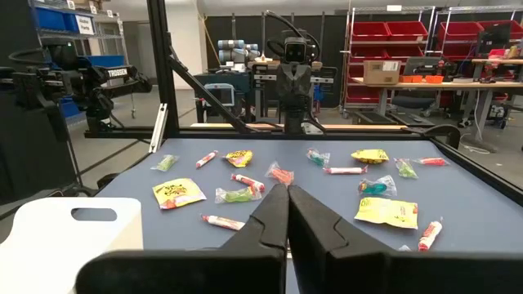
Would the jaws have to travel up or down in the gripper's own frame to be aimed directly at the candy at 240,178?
It's down.
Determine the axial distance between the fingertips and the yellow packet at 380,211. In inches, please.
The yellow packet at 380,211: 9.7in.
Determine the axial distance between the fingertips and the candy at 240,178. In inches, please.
The candy at 240,178: 14.4in.
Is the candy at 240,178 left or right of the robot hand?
I'd say left.
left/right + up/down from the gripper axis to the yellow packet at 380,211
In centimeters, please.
It's 16.6cm right and 17.4cm down.
